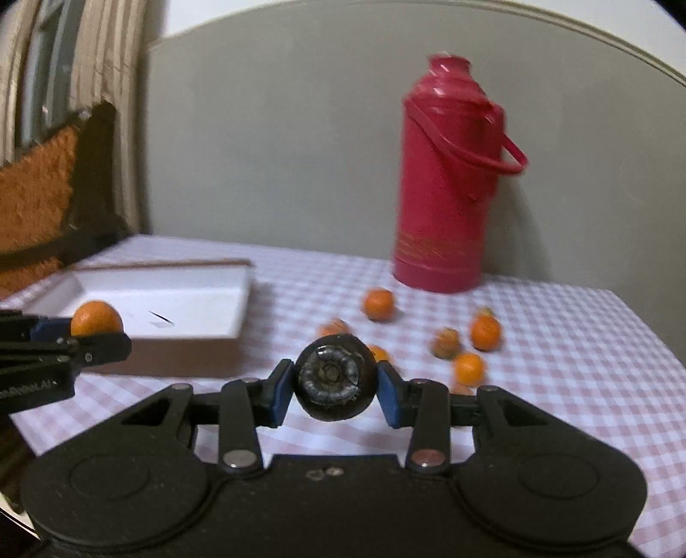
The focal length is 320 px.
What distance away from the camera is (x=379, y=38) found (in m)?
0.466

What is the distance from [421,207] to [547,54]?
1.412 feet

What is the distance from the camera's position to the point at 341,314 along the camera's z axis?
398 mm

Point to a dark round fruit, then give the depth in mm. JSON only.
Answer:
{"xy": [335, 378], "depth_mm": 125}

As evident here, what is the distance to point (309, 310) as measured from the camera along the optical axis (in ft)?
1.329

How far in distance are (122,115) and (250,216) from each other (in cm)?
49.1

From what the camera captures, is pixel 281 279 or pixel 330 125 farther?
pixel 330 125

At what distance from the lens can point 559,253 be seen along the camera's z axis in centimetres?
51.3

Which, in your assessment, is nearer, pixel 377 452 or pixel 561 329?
pixel 377 452

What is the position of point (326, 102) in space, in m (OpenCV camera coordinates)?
(-0.019, -0.364, 0.545)

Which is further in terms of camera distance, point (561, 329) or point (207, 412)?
point (561, 329)

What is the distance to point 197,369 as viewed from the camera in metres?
0.265

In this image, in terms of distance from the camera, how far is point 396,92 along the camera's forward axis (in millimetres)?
502

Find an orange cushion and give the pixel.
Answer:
(39,189)

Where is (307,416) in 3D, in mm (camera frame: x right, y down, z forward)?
(-23, 99, 237)

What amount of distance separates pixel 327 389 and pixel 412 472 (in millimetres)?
72

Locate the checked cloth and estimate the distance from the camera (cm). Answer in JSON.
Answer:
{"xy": [558, 344], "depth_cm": 33.0}

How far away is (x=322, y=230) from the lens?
647mm

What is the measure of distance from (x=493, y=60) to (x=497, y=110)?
0.232 meters

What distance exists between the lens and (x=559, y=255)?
0.514 m
